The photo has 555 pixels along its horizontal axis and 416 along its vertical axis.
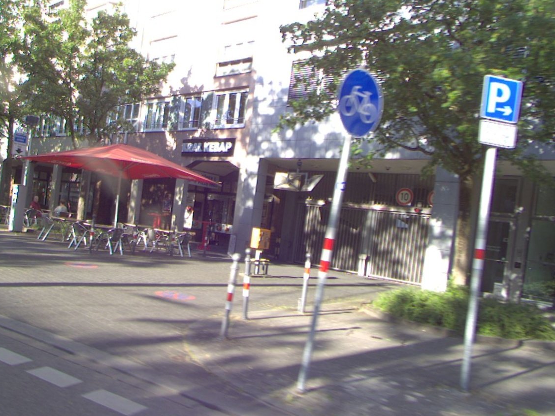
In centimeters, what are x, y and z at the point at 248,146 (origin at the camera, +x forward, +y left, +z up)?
(1867, 114, 227)

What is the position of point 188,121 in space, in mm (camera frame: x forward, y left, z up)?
(21605, 4020, 3714)

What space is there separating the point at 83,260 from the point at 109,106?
8172 mm

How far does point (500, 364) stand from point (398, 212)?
1122 cm

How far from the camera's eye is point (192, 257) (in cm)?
1611

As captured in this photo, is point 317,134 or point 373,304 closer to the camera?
point 373,304

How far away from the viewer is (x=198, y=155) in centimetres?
2011

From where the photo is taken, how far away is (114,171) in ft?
58.6

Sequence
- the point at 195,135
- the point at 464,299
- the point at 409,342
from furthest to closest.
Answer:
the point at 195,135
the point at 464,299
the point at 409,342

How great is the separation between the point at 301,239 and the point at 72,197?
1910 cm

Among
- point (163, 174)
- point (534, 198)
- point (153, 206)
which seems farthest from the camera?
point (153, 206)

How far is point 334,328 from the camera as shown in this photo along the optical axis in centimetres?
772

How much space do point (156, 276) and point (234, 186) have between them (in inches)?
511

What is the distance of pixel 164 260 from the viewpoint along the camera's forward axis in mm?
13994

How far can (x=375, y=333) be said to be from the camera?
7.88m

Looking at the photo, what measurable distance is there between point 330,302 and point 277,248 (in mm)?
9825

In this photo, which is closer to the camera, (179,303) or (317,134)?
(179,303)

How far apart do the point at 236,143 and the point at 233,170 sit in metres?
3.23

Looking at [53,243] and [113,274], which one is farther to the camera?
[53,243]

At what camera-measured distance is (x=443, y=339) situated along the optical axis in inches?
320

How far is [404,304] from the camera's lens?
943cm

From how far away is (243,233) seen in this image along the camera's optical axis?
1808 centimetres

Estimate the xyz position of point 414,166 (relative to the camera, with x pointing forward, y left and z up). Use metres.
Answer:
(16.02, -4.23, 1.23)
